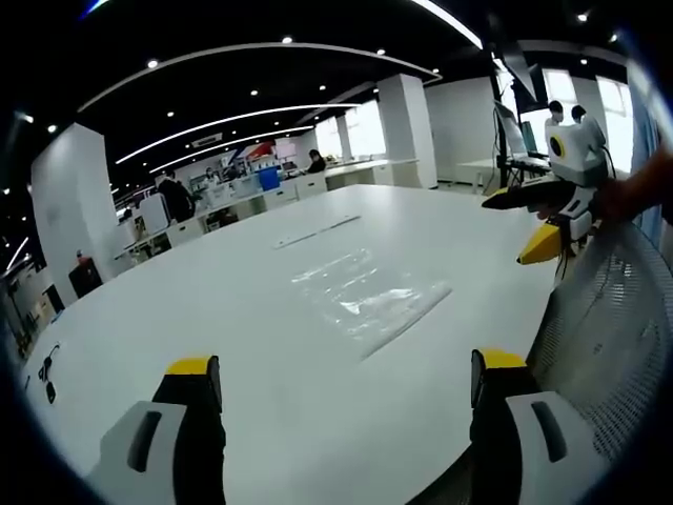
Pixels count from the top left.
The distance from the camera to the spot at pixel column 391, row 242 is 0.490 metres.
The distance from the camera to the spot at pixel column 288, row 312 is 0.322 metres.
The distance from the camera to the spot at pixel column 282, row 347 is 0.256 metres.
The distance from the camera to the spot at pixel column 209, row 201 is 2.120 metres.
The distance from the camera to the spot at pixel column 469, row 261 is 0.355 metres.
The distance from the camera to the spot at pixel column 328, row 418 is 0.161 metres.
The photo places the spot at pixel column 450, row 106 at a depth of 3.669 metres.
